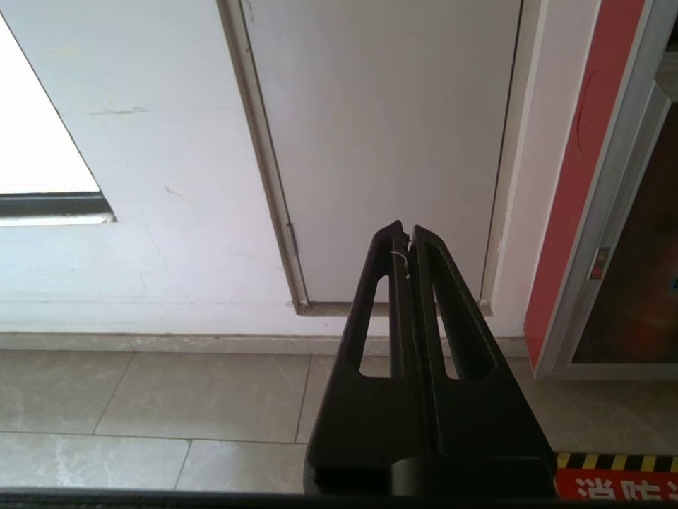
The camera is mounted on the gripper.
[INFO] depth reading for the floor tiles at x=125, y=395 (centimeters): 144
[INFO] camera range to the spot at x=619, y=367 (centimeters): 107
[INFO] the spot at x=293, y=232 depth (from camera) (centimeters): 119
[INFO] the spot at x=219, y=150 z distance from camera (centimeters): 102
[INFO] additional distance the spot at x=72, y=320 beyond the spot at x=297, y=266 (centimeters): 23
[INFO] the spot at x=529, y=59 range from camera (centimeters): 84
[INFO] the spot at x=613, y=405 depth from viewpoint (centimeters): 119
